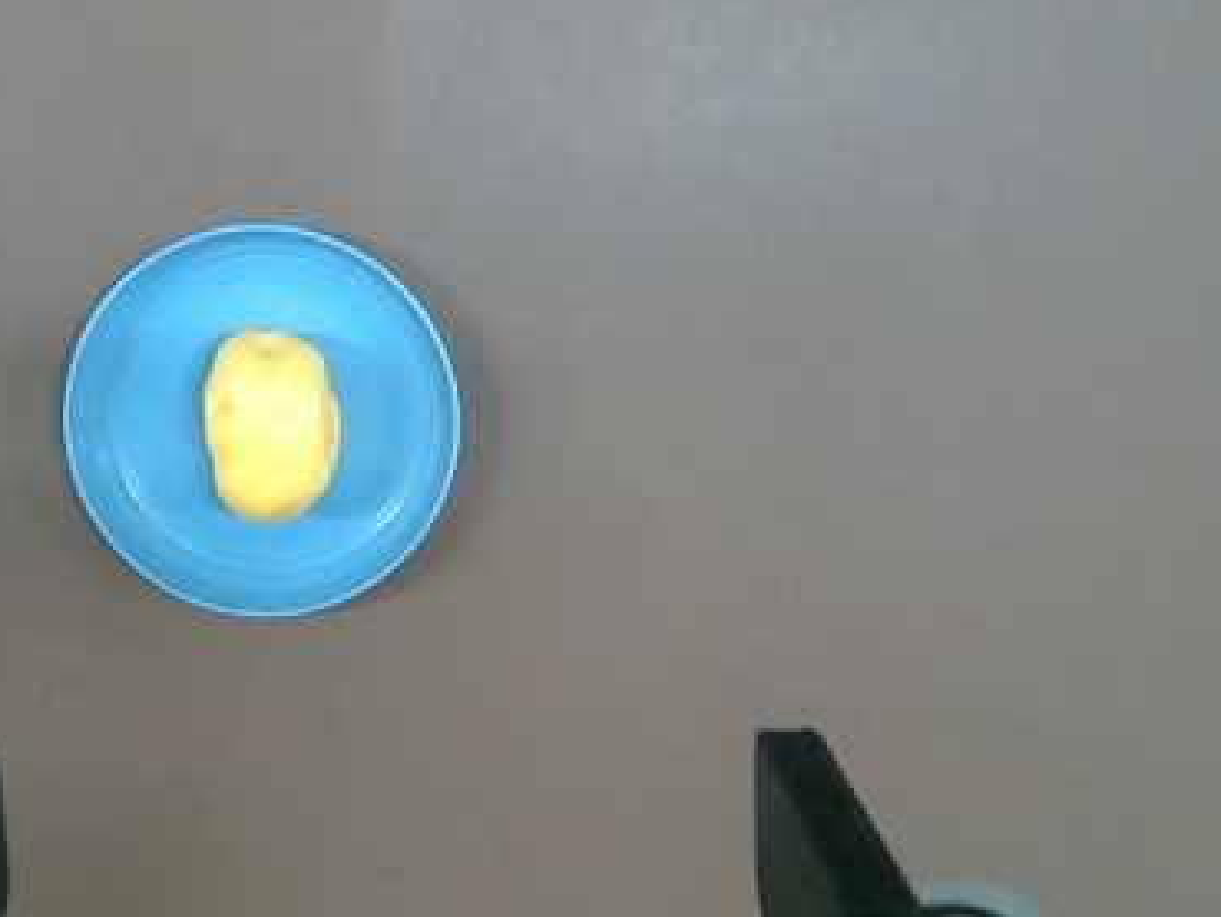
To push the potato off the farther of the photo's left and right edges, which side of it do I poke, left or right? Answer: Left
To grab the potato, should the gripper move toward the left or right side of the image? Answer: Left
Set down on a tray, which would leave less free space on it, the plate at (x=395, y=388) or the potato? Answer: The plate
